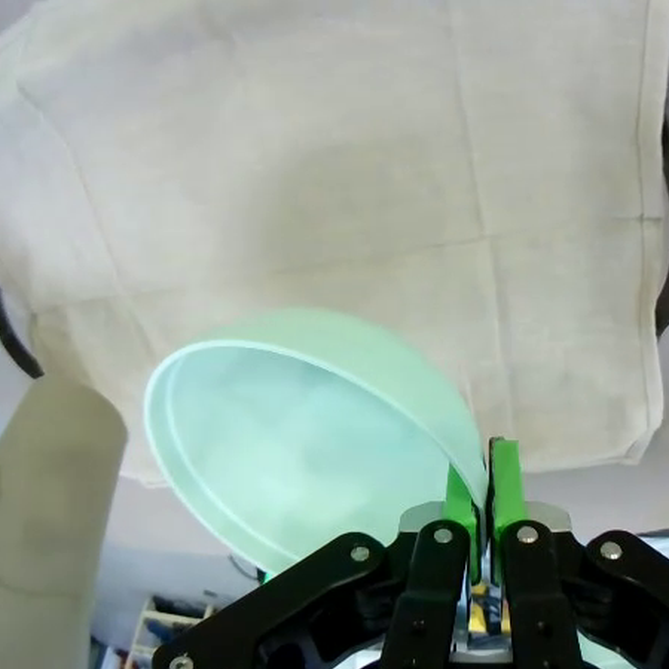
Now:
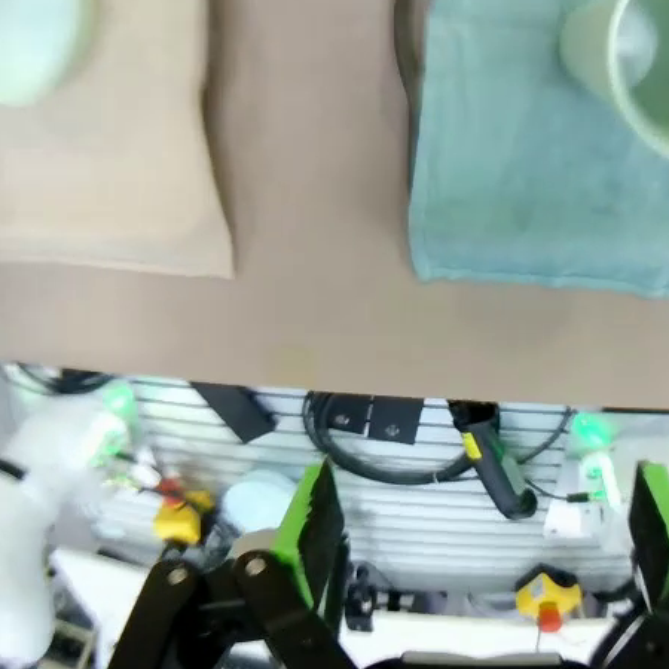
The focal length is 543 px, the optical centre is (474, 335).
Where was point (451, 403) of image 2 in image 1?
out of view
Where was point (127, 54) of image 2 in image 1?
[506, 265]
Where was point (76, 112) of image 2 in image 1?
[417, 339]
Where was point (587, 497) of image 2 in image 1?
out of view
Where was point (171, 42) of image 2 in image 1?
[586, 249]
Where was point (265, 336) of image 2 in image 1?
[655, 499]
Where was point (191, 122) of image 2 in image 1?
[620, 344]
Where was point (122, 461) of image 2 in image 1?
hidden
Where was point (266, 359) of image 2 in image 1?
[651, 514]
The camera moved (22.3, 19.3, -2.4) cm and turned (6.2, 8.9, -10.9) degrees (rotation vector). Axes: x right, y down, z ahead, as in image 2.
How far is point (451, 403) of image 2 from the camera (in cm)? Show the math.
Match in image 1: out of view, so can't triangulate
Estimated depth ≈ 61.1 cm
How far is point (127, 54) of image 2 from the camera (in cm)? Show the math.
Match in image 1: (506, 265)
Lens distortion: too large to triangulate
Estimated depth ≈ 29.0 cm
